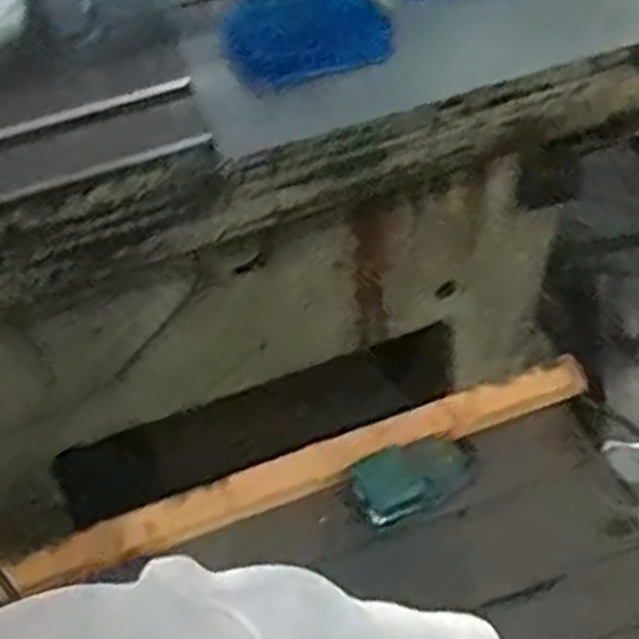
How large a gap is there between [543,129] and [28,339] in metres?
0.634

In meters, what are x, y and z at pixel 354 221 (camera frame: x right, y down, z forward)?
(0.043, -0.121, 1.064)

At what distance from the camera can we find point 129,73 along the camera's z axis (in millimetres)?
909

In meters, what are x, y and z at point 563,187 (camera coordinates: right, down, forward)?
(0.319, -0.173, 1.136)

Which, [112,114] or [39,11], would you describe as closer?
[112,114]

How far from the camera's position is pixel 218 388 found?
1.248 m

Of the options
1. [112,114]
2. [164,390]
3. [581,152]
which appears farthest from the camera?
[164,390]

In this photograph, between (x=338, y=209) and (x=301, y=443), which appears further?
(x=301, y=443)

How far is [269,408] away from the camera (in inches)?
53.35

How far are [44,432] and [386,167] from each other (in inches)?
23.62

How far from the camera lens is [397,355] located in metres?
1.374

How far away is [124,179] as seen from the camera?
31.27 inches

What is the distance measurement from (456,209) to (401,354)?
1.063ft

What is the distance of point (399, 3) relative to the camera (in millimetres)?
868

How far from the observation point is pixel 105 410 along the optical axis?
1.190 meters

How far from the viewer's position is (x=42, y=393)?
109.5 centimetres

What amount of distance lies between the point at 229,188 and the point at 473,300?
0.568m

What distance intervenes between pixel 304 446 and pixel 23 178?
30.52 inches

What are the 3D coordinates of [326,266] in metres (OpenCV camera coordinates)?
(0.009, -0.068, 1.117)

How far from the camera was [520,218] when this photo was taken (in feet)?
3.849

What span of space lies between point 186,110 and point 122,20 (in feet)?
0.443

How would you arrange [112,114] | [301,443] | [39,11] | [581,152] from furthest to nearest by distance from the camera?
1. [301,443]
2. [581,152]
3. [39,11]
4. [112,114]

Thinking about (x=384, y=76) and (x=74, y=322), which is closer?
(x=384, y=76)
